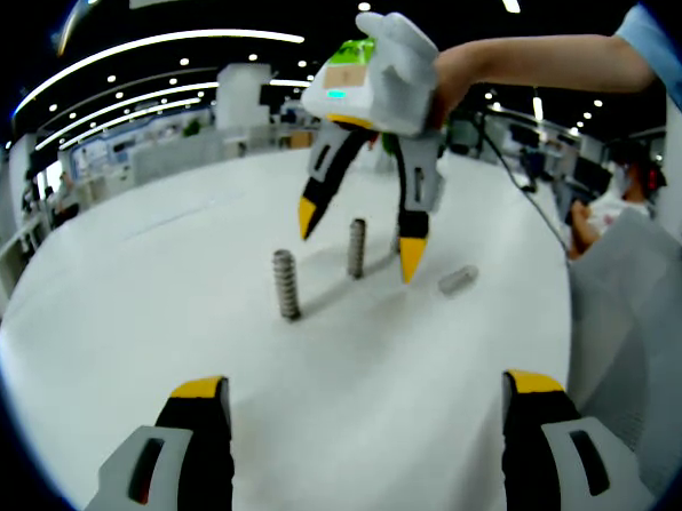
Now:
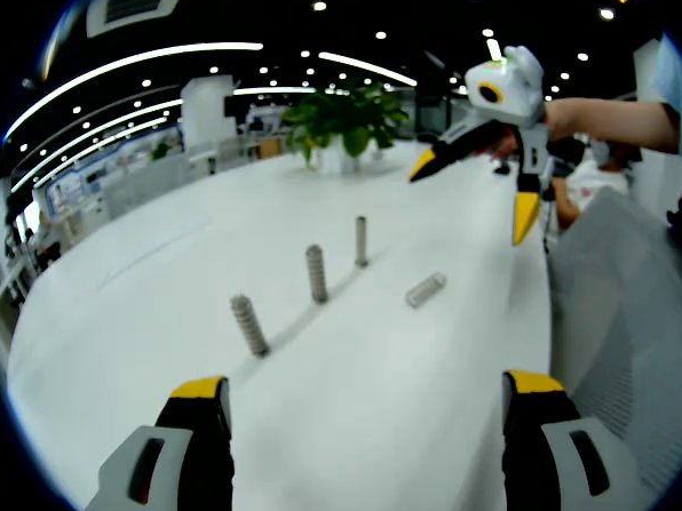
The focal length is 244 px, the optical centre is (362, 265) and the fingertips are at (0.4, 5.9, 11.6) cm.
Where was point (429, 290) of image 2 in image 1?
[460, 282]
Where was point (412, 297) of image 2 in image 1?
[443, 286]
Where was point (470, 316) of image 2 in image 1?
[498, 311]
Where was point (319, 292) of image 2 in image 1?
[356, 267]
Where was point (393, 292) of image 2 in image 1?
[425, 278]
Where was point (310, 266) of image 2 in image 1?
[352, 239]
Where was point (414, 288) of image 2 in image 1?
[446, 278]
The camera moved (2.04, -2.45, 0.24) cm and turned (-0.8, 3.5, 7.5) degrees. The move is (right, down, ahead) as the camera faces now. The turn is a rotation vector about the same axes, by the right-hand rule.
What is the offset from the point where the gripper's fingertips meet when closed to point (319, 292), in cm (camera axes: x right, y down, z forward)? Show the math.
In image 1: (356, 267)
Lens distortion: small
Corrected for the turn = (356, 267) rotated by (0.8, -3.5, -7.5) degrees = (341, 265)
Parallax in y = 265 - 292 = -27 px
Pixels from centre = 265 - 265 = 0 px
Depth = (focal length × move down - pixels from centre × move ahead) / parallax = (244 × (-2.45) - 0 × 0.24) / (-27) = (-597.8 - 0) / (-27) = -597.8 / (-27) = 22.1 cm
Right of the camera = (x - centre x) × depth / focal length = (319 - 362) × 22.1 / 244 = -3.9 cm
Down from the camera = (y - centre y) × depth / focal length = (292 - 265) × 22.1 / 244 = 2.4 cm
Offset = (right, down, depth) - fingertips = (-3.9, 2.4, 22.1) - (0.4, 5.9, 11.6) = (-4.3, -3.5, 10.5) cm
Between the fingers? no
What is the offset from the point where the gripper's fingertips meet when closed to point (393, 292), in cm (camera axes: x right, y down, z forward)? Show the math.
In image 1: (425, 278)
Lens distortion: small
Corrected for the turn = (425, 278) rotated by (0.8, -3.5, -7.5) degrees = (410, 267)
Parallax in y = 267 - 292 = -25 px
Pixels from centre = 267 - 265 = 2 px
Depth = (focal length × move down - pixels from centre × move ahead) / parallax = (244 × (-2.45) - 2 × 0.24) / (-25) = (-597.8 - 0.48) / (-25) = -598.28 / (-25) = 23.9 cm
Right of the camera = (x - centre x) × depth / focal length = (393 - 362) × 23.9 / 244 = 3.0 cm
Down from the camera = (y - centre y) × depth / focal length = (292 - 265) × 23.9 / 244 = 2.6 cm
Offset = (right, down, depth) - fingertips = (3.0, 2.6, 23.9) - (0.4, 5.9, 11.6) = (2.6, -3.3, 12.3) cm
Between the fingers? no
